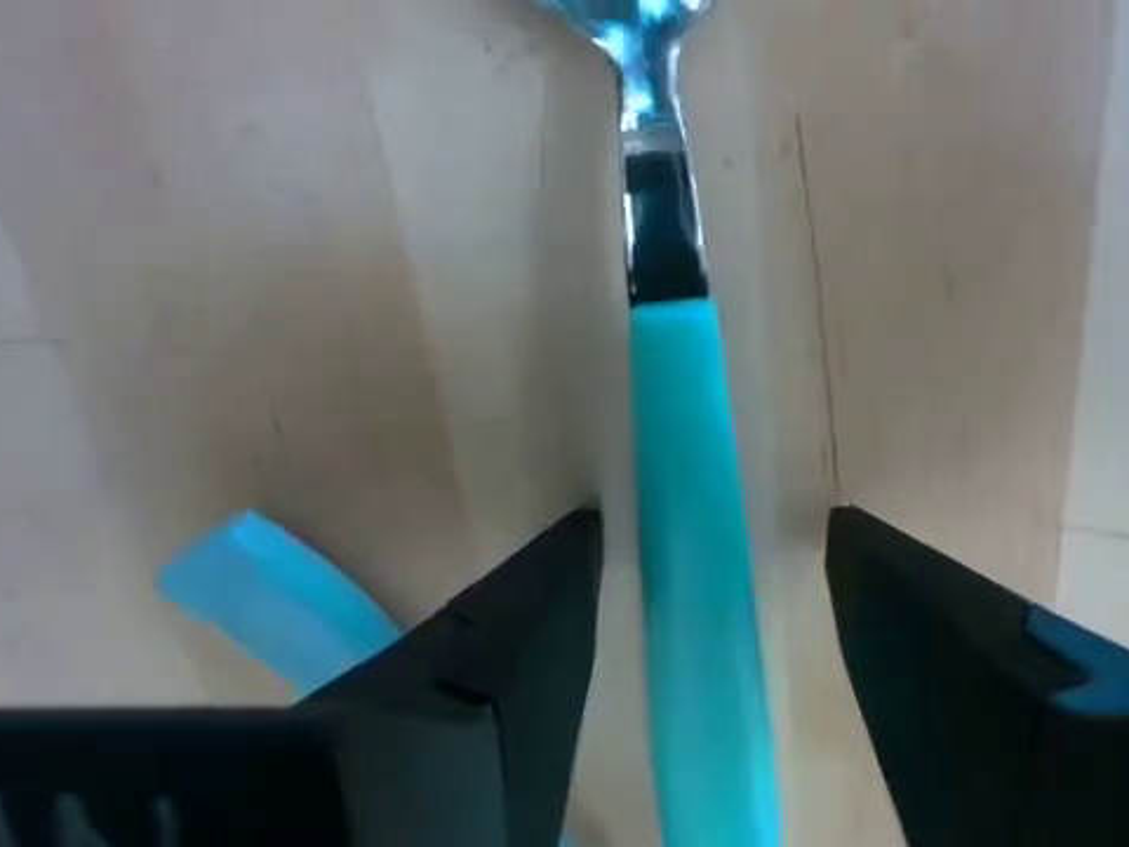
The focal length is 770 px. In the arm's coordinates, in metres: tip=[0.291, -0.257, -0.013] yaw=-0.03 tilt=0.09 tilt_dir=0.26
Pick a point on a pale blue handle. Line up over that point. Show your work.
Pale blue handle: at (262, 584)
Going straight down, the gripper lands at: (734, 551)
Offset right in the picture ≈ -0.060 m
Offset up in the picture ≈ 0.005 m, after correcting for the viewing angle (in raw pixels, the point is below the landing spot)
Picture right, in the arm's axes = (cos(yaw), sin(yaw)) = (cos(-0.03), sin(-0.03)) = (1.000, -0.030)
Picture up, in the arm's axes = (-sin(yaw), cos(yaw)) = (0.030, 1.000)
Move = offset right * picture right + offset up * picture up = -0.060 * (1.000, -0.030) + 0.005 * (0.030, 1.000) = (-0.060, 0.007) m
Target = tip + move = (0.291, -0.257) + (-0.060, 0.007) = (0.231, -0.250) m
Distance to move = sqrt((-0.060)^2 + 0.007^2) = 0.060 m
Lined up before moving (within 0.02 m)? 0.060 >= 0.02, so no
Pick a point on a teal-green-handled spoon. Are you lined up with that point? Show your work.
Teal-green-handled spoon: at (673, 448)
Going straight down, the gripper lands at: (734, 551)
Offset right in the picture ≈ -0.011 m
Offset up in the picture ≈ 0.023 m
Picture right, in the arm's axes = (cos(yaw), sin(yaw)) = (cos(-0.03), sin(-0.03)) = (1.000, -0.030)
Picture up, in the arm's axes = (-sin(yaw), cos(yaw)) = (0.030, 1.000)
Move = offset right * picture right + offset up * picture up = -0.011 * (1.000, -0.030) + 0.023 * (0.030, 1.000) = (-0.010, 0.023) m
Target = tip + move = (0.291, -0.257) + (-0.010, 0.023) = (0.281, -0.234) m
Distance to move = sqrt((-0.010)^2 + 0.023^2) = 0.025 m
Lined up (within 0.02 m)? 0.025 >= 0.02, so no
